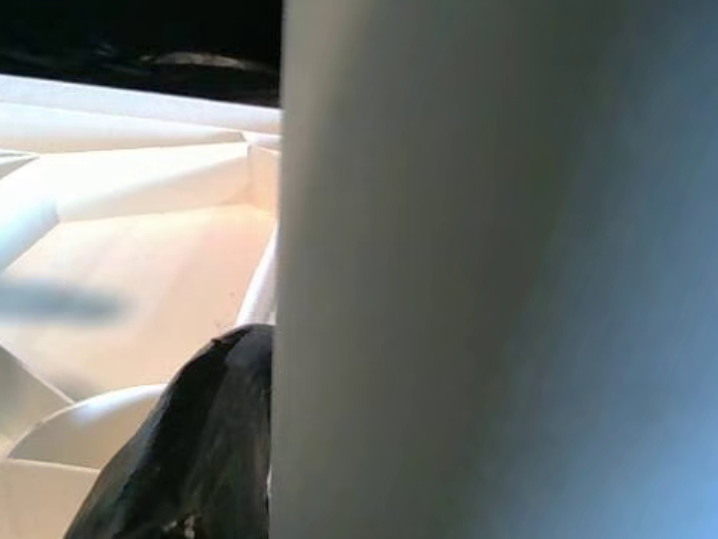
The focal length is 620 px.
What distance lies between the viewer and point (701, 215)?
0.045 meters

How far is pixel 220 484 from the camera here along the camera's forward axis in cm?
6.2

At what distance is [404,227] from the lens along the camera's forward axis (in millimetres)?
51

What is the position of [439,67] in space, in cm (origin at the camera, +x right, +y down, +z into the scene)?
(0.6, -1.5, 4.6)

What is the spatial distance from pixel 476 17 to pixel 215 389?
1.91 inches

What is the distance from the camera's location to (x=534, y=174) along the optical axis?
46 mm

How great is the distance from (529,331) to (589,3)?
25 mm

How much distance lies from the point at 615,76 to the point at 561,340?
0.020 m

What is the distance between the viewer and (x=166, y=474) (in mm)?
61

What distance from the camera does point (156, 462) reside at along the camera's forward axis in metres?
0.062

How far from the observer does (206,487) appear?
6.1 centimetres

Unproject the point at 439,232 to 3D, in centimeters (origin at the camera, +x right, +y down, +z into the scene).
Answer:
(0.7, -0.3, 5.0)

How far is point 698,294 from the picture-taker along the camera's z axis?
0.047 m

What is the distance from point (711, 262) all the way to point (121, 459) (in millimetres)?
58

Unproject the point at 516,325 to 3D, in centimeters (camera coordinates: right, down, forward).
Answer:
(1.3, 0.5, 5.0)

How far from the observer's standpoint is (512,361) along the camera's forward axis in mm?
51
